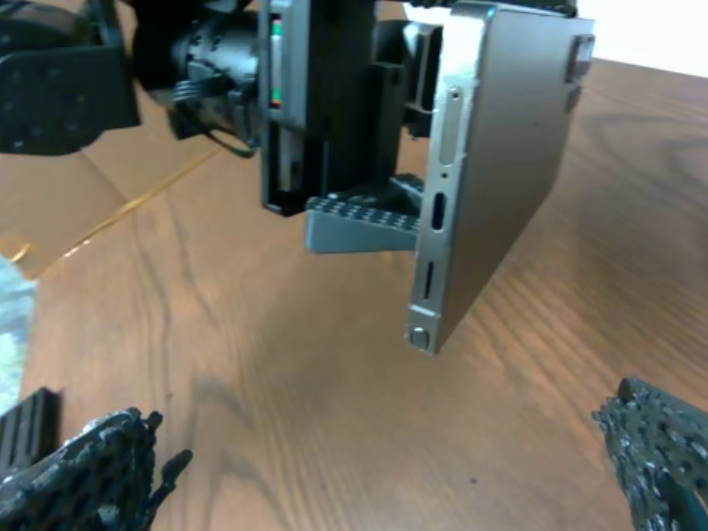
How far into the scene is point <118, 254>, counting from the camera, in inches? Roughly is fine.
Close to 29 in.

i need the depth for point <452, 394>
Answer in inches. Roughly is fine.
The camera is 13 in from point <452, 394>.

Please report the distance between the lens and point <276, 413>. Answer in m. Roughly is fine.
Looks like 0.40 m.

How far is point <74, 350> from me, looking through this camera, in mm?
It's roughly 609 mm from the lens.

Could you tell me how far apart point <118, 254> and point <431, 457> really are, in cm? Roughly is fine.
About 61 cm.

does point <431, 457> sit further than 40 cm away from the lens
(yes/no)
No

